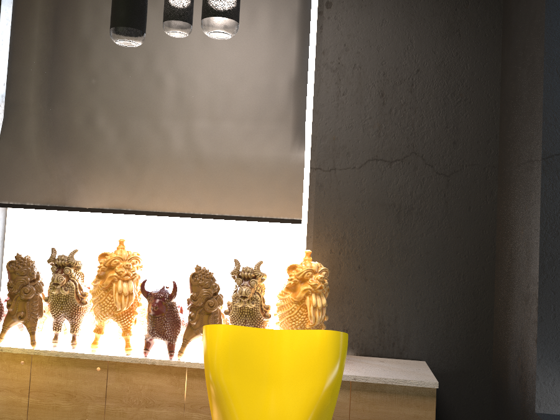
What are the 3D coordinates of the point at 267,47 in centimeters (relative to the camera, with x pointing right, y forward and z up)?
(-9, 370, 111)

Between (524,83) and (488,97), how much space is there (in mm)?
420

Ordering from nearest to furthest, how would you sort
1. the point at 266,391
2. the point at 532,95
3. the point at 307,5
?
the point at 266,391 < the point at 532,95 < the point at 307,5

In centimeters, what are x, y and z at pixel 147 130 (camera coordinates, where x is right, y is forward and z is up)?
(-92, 377, 55)

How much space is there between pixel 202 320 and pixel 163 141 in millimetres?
1335

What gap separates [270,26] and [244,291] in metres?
1.83

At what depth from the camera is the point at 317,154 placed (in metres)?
3.46

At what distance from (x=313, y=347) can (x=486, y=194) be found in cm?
163

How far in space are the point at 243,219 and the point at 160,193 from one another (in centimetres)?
60

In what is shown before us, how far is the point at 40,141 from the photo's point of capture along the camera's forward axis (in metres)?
3.84

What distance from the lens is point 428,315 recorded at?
3405 mm

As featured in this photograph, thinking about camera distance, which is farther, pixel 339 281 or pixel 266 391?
pixel 339 281

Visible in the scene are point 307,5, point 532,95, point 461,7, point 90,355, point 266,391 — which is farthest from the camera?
point 307,5

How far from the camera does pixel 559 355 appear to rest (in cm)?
269

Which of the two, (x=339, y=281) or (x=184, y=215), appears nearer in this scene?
(x=339, y=281)

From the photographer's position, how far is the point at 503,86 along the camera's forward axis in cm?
330

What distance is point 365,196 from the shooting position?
343cm

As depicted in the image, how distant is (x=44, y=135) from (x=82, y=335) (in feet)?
4.66

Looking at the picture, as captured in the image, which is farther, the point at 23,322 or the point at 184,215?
the point at 184,215

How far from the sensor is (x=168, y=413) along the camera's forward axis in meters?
3.14

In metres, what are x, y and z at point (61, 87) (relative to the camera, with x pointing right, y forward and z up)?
(-1.54, 3.80, 0.86)

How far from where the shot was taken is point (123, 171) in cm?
377

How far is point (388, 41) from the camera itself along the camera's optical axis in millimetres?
3415
